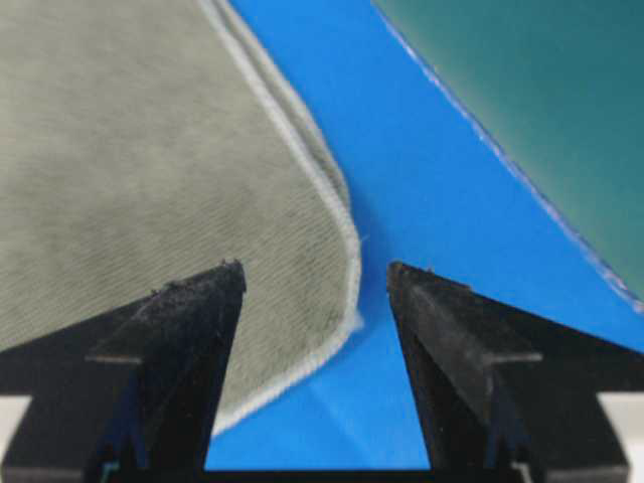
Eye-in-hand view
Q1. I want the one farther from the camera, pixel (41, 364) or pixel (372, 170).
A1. Pixel (372, 170).

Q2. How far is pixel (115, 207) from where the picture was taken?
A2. Around 10.6 in.

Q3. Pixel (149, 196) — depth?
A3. Around 10.7 in.

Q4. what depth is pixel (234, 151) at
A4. Around 10.9 in.

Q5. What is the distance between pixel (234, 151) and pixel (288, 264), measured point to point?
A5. Around 2.2 in.

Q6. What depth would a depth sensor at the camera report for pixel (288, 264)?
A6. Around 10.1 in.

